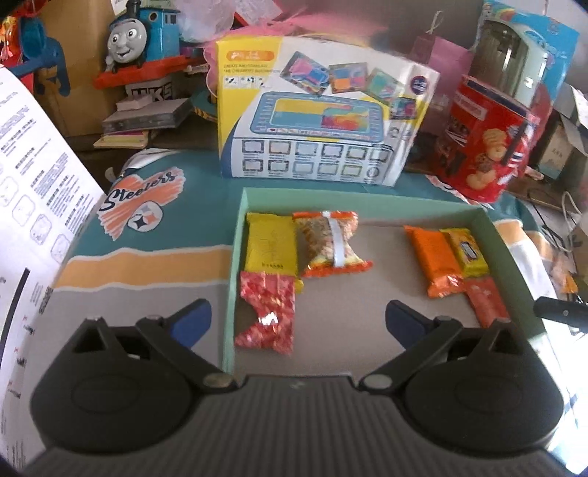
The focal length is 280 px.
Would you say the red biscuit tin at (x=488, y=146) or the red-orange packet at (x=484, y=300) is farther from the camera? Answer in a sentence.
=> The farther one is the red biscuit tin.
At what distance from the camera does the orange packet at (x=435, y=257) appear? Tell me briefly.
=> Depth: 13.1in.
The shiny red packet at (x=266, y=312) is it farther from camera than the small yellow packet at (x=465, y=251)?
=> no
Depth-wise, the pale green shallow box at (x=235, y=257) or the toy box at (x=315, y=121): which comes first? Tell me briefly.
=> The pale green shallow box.
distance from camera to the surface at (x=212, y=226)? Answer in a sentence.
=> It's roughly 14.3in from the lens.
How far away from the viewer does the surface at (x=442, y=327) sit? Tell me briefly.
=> Maybe 3.3in.
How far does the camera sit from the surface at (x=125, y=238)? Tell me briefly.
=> About 12.7in from the camera.
